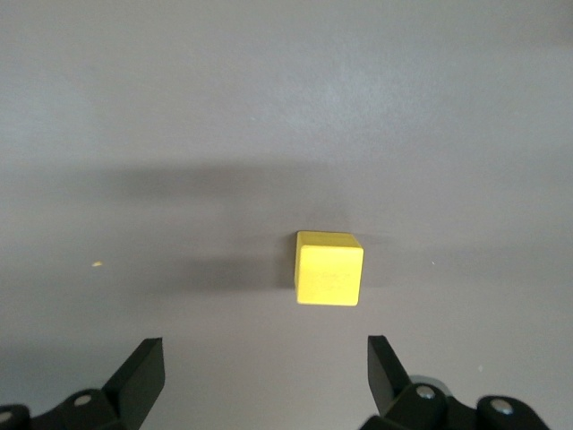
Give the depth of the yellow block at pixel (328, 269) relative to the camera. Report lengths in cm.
26.9 centimetres.

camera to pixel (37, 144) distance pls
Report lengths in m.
0.291 metres.

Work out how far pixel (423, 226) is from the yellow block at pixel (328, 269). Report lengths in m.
0.106 metres.

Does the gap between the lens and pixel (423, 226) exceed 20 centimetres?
Yes.

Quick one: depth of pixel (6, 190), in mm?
299 millimetres.

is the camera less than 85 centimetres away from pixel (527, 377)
Yes.

